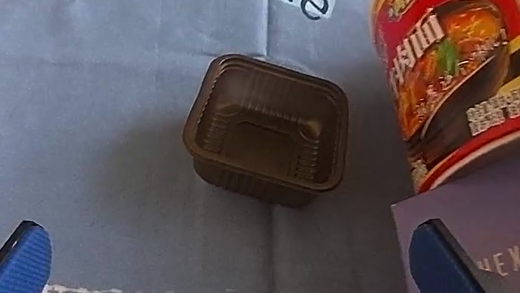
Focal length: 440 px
Dragging the red noodle cup to the left in the image: away from the centre or toward the centre?
toward the centre

Would swinging the camera right bring the red noodle cup closer to the middle of the image?
yes

